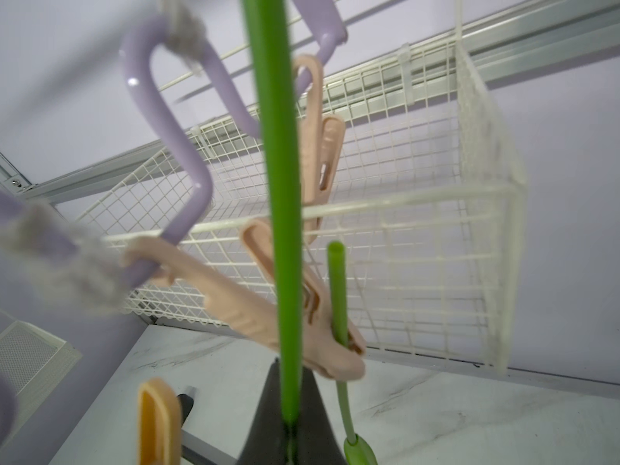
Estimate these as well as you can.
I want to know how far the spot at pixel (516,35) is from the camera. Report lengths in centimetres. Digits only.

15.8

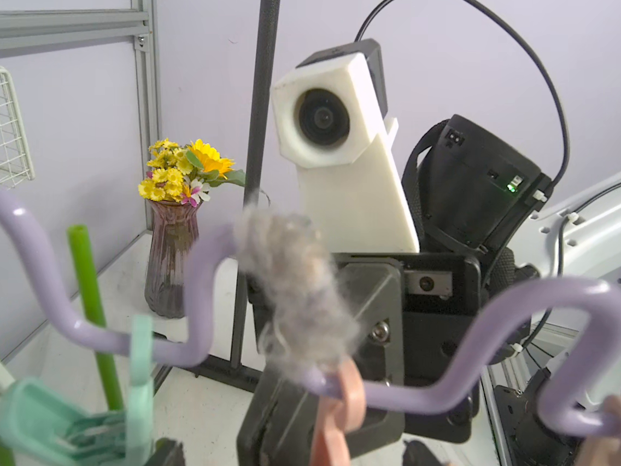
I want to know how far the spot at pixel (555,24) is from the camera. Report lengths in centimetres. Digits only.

57.1

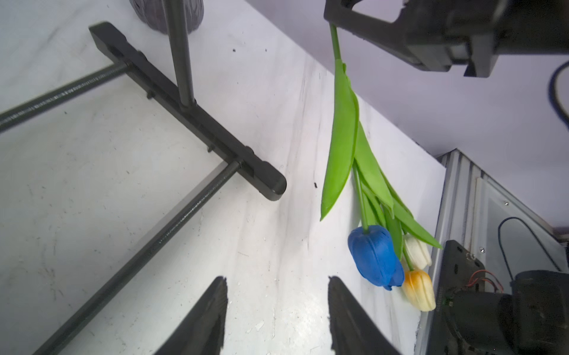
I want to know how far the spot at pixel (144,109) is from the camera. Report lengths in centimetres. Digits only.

25.6

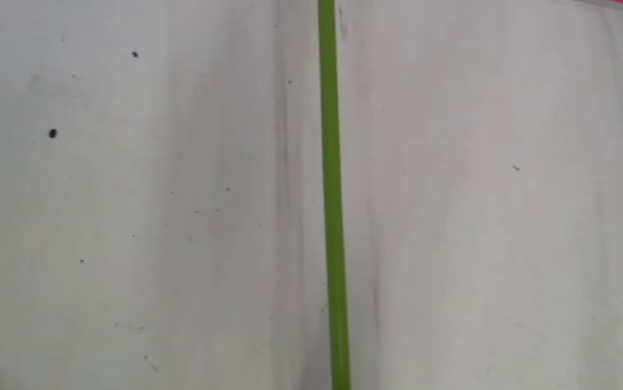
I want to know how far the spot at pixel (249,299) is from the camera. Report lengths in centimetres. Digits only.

18.8

